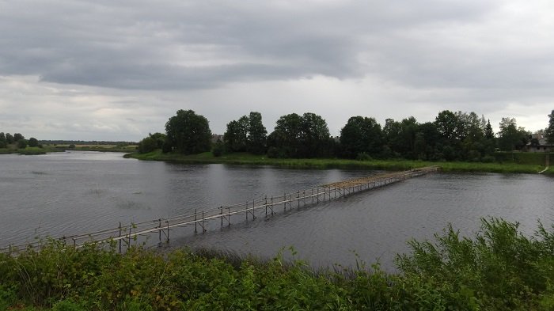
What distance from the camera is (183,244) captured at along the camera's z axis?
94.1 ft

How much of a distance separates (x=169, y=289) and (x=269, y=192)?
44.1 m

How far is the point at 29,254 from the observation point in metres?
14.5

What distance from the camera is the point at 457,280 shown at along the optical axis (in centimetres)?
1310

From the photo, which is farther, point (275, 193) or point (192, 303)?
point (275, 193)

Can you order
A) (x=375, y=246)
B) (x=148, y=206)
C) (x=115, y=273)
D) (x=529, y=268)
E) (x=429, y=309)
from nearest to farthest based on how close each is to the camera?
1. (x=429, y=309)
2. (x=115, y=273)
3. (x=529, y=268)
4. (x=375, y=246)
5. (x=148, y=206)

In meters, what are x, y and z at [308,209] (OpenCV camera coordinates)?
(3.47, 5.97, 43.88)

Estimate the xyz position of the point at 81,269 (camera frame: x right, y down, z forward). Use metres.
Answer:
(-6.74, 3.94, 13.65)

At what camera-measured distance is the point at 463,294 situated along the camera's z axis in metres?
10.8

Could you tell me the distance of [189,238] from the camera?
99.1ft

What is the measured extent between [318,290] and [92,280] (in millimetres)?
7458

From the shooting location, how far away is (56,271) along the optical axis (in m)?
13.1

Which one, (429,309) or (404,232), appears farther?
(404,232)

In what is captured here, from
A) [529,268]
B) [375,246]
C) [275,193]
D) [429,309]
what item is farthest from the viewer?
[275,193]

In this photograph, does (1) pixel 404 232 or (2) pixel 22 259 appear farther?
(1) pixel 404 232

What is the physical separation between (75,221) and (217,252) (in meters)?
17.6

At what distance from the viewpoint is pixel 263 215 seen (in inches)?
1587

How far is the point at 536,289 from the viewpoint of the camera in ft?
47.0

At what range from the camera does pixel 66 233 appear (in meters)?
30.9

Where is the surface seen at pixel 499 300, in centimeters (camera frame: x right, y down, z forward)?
(652, 424, 1157)

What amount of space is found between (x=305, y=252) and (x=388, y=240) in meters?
7.20

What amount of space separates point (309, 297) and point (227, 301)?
93.4 inches

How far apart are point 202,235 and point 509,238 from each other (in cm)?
2171
